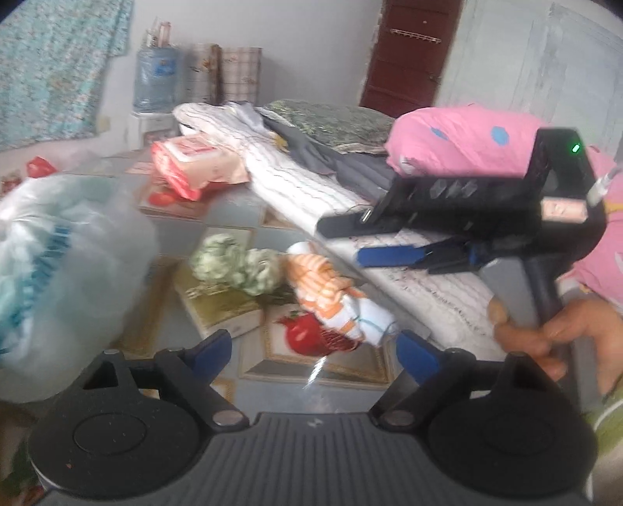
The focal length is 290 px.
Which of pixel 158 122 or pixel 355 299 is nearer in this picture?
pixel 355 299

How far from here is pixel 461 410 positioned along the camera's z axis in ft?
0.195

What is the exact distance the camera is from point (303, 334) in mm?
248

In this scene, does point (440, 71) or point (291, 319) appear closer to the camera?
point (291, 319)

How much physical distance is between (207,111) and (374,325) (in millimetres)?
581

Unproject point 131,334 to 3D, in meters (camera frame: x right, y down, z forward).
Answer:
(-0.153, 0.058, 0.207)

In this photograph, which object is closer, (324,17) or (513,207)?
(513,207)

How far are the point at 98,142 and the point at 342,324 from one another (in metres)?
1.904

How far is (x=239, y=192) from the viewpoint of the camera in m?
0.435

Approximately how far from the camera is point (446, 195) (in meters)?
0.147

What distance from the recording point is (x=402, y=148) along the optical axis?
57.5cm

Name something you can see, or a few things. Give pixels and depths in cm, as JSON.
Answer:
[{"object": "crumpled green-and-white cloth", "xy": [234, 267], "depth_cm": 22.4}, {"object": "white quilt", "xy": [296, 183], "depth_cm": 38.8}, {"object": "orange-and-white striped cloth", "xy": [331, 296], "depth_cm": 24.3}, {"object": "pink-red packet", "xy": [195, 167], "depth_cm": 38.6}]

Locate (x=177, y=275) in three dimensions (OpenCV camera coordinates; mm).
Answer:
(-120, 9, 240)

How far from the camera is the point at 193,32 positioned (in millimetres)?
1243

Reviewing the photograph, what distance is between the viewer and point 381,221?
17.6cm

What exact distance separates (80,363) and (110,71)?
1.846 metres

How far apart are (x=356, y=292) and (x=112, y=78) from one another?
1887 millimetres

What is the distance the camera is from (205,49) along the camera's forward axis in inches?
52.45
